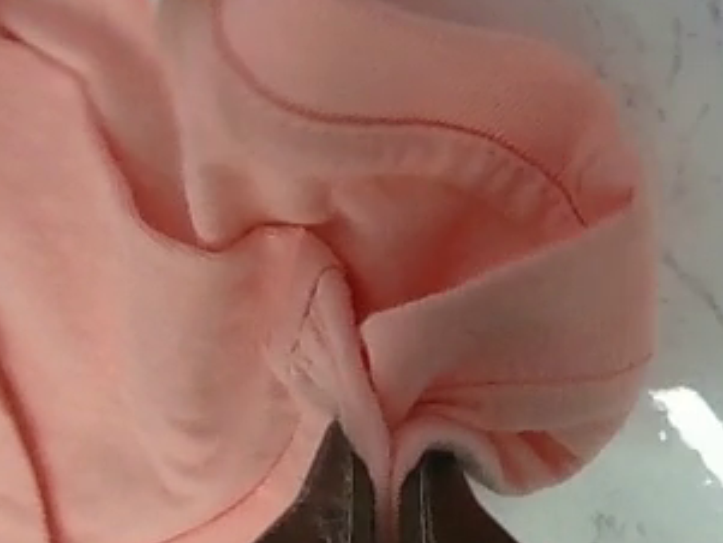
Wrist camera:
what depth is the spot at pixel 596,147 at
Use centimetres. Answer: Its depth is about 12.5 cm.
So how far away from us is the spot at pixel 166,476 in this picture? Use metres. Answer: Depth: 0.189 m.
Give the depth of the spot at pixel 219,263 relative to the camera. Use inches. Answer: The depth is 6.1 in.
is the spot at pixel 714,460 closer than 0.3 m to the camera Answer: yes
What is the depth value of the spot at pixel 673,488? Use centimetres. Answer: Around 14.6 cm.
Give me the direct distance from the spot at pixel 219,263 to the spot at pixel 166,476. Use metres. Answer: The distance is about 0.056 m.
